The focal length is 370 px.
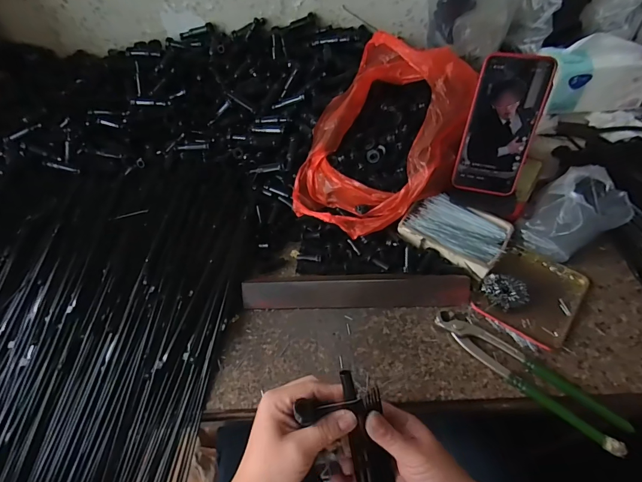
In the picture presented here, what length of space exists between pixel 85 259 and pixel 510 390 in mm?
545

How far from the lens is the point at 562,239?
0.494 meters

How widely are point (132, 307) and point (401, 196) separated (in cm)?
37.9

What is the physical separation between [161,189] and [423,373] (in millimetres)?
451

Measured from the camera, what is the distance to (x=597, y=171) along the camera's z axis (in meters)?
0.508

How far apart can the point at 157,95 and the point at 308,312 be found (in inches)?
19.72

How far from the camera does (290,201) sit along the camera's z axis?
21.86 inches

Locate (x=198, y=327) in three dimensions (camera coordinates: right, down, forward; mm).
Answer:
(-155, 108, 447)

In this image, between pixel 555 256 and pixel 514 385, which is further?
pixel 555 256

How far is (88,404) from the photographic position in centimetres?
38.9

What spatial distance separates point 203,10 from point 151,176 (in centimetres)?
35.0

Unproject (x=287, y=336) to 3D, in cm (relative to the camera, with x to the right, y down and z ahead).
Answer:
(-4.4, 12.0, 45.7)

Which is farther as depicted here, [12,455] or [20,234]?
[20,234]

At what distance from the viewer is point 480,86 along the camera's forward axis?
1.539 ft

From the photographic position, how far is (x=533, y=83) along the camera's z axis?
0.450 metres

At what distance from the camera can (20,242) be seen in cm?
48.2

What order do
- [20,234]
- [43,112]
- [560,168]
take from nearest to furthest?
1. [20,234]
2. [560,168]
3. [43,112]

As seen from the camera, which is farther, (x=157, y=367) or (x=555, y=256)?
(x=555, y=256)

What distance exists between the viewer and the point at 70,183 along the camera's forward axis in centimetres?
55.0

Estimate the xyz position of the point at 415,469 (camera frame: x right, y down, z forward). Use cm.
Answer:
(7.8, 19.3, 31.6)

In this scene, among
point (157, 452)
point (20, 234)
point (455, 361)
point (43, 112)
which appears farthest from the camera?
point (43, 112)

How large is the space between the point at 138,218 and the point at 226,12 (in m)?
0.440

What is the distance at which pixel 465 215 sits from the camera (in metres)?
0.522
